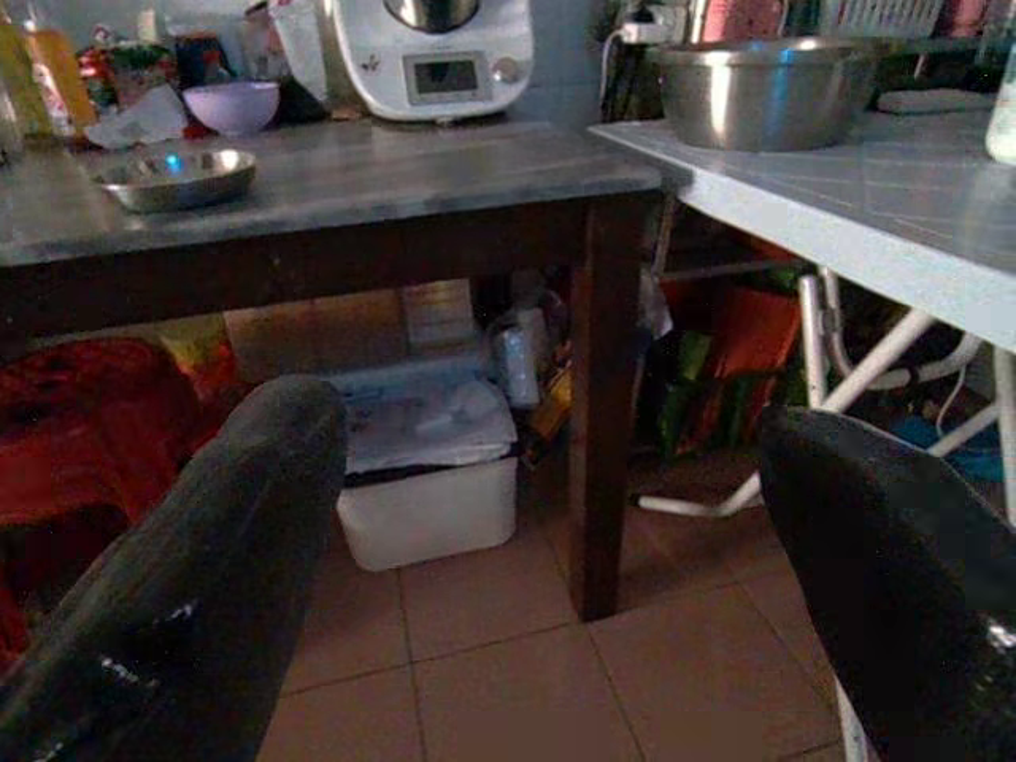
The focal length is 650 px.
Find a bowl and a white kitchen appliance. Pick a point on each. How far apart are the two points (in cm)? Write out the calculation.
Bowl: at (234, 110), depth ≈ 94.3 cm
White kitchen appliance: at (424, 59), depth ≈ 92.6 cm
Offset across the image ≈ 29.1 cm
Depth offset = 94.3 − 92.6 = 1.7 cm
Distance = √(offset across the image² + depth offset²) = √(29.1² + 1.7²) = 29.1 cm
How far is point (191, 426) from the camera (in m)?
0.931
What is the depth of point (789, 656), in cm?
97.1
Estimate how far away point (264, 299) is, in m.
0.637
